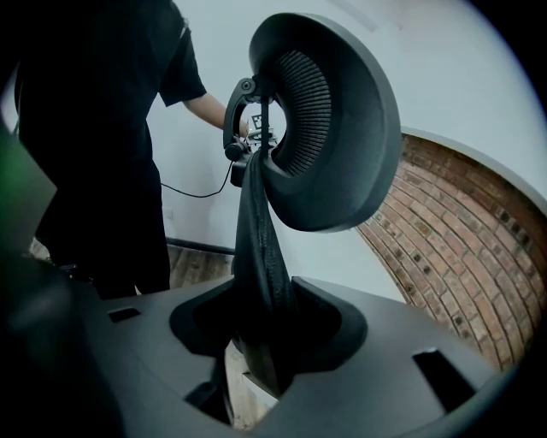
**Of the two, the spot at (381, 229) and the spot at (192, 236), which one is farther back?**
The spot at (192, 236)

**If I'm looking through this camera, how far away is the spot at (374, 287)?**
40.2 centimetres

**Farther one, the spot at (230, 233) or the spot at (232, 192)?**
The spot at (230, 233)

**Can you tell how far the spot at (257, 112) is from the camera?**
58.8 centimetres

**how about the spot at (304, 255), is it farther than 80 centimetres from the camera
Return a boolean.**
False

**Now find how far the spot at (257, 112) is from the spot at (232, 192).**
51.8 centimetres

